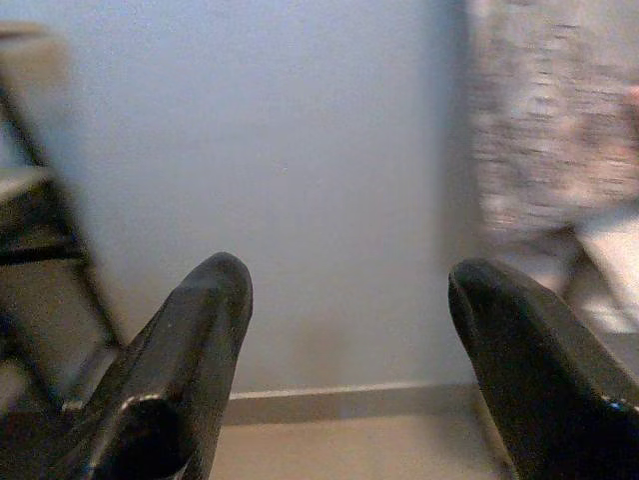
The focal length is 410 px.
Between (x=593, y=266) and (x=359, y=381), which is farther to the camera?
(x=359, y=381)

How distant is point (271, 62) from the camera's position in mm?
619

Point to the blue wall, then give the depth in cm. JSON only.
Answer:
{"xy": [299, 150], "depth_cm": 68.3}

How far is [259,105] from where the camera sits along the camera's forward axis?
0.652 m

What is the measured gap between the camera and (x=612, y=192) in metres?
0.450

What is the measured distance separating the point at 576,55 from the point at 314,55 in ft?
1.123

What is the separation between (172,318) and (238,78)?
0.629m

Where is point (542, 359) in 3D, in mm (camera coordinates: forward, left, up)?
(66, -36, -20)

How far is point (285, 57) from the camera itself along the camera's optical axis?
2.014 feet

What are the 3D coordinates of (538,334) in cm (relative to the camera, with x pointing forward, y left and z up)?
(6.8, -3.7, -1.7)

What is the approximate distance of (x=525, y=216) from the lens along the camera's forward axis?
47.3 cm

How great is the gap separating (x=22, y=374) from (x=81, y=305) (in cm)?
17.9

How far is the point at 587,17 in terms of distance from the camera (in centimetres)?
43.2

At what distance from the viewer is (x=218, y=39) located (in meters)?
0.607

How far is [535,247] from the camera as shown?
486 millimetres

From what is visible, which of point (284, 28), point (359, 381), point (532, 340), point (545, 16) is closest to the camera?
point (532, 340)

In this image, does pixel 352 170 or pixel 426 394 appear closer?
pixel 352 170

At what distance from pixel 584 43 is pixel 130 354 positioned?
1.767 feet
